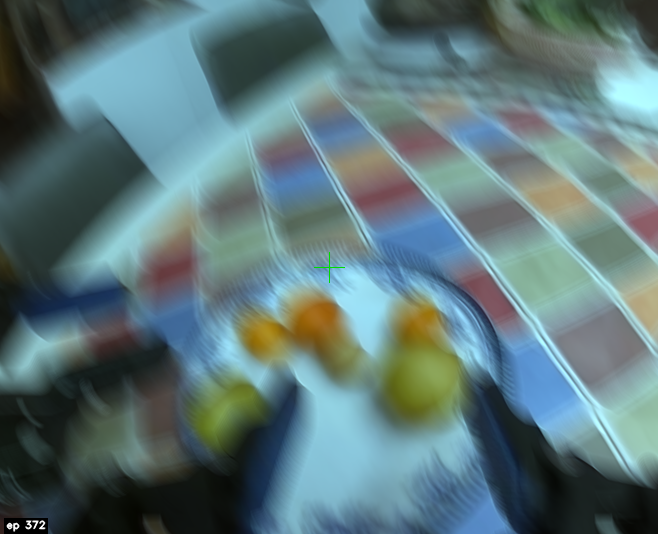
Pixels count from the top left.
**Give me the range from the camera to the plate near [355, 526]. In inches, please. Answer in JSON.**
{"estimate_in": 6.5}

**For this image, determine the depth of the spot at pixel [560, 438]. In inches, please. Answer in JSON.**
{"estimate_in": 6.9}

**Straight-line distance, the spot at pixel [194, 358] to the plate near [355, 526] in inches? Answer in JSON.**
{"estimate_in": 6.4}

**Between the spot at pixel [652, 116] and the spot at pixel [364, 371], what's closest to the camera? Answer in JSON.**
{"estimate": "spot at pixel [364, 371]"}

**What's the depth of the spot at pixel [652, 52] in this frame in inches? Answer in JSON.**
{"estimate_in": 48.4}

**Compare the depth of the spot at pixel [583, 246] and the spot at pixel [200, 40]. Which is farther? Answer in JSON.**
{"estimate": "spot at pixel [200, 40]"}

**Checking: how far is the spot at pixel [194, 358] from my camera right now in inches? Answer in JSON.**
{"estimate_in": 10.3}

